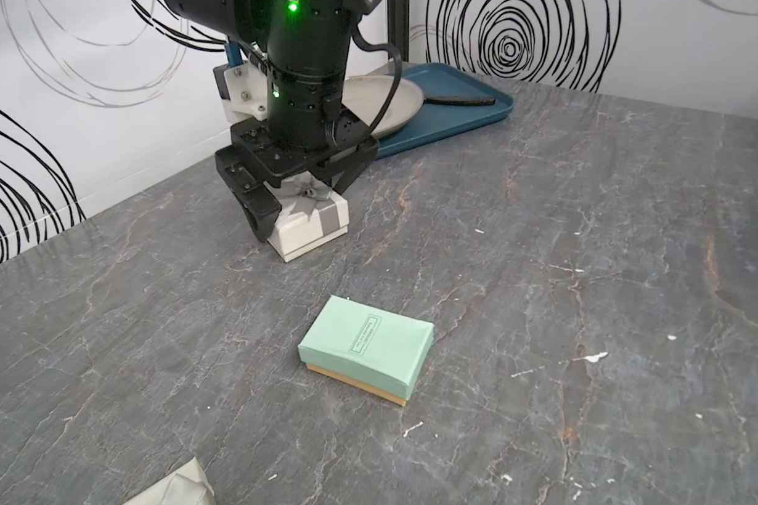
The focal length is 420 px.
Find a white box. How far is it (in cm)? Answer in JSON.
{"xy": [313, 219], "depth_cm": 38.8}
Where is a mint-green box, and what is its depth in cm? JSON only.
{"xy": [371, 345], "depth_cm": 27.8}
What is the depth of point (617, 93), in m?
0.590
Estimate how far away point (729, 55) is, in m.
0.491
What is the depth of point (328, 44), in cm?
26.9
